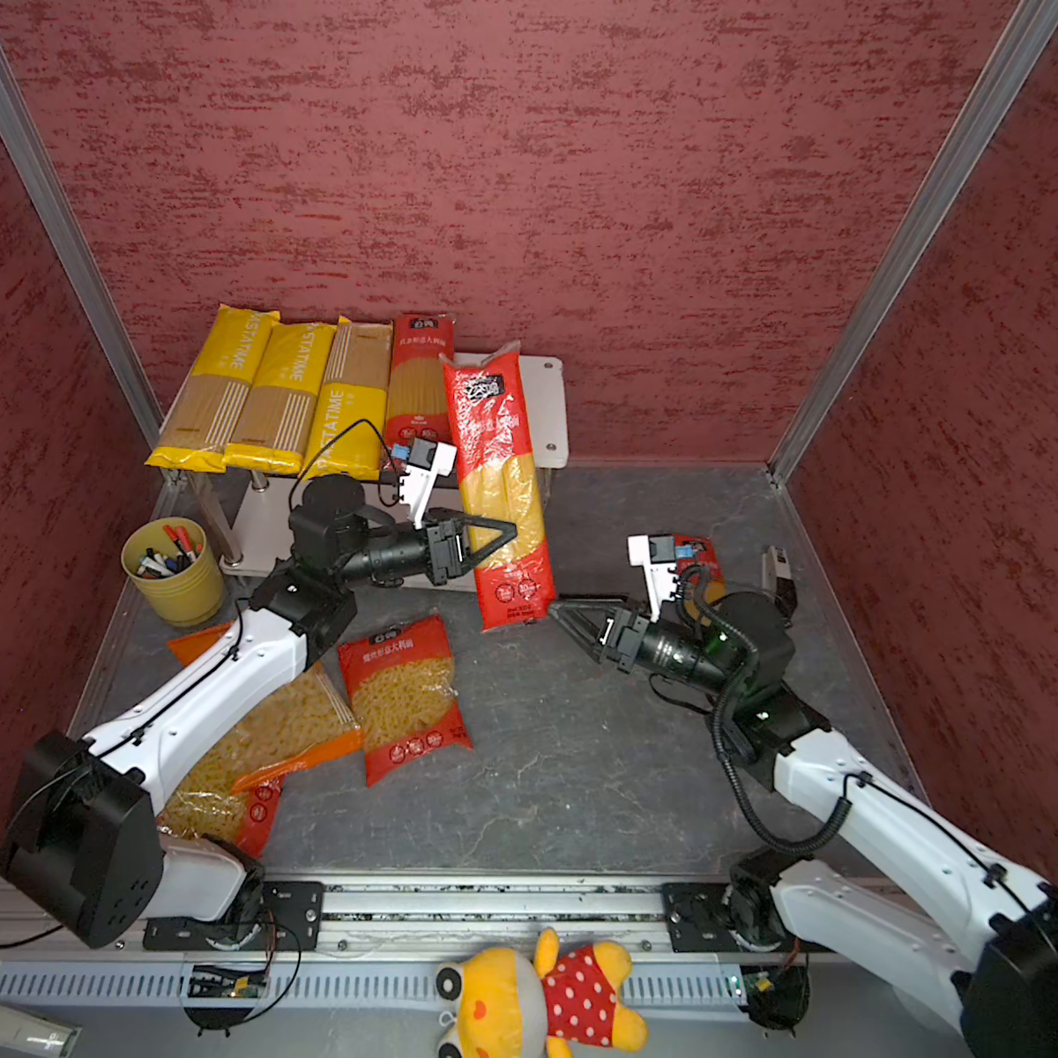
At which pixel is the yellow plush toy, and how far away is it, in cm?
(511, 999), 64.2 cm
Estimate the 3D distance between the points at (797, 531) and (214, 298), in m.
1.106
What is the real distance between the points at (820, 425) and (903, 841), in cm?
86.7
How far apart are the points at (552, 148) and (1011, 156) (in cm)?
54.8
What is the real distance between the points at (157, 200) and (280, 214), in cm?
17.0
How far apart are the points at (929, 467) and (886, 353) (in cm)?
20.5
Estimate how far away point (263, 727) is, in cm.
86.7
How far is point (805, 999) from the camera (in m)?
0.712
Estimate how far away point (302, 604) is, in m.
0.587
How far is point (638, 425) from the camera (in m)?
1.193
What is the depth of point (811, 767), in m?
0.544
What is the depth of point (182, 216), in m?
0.898
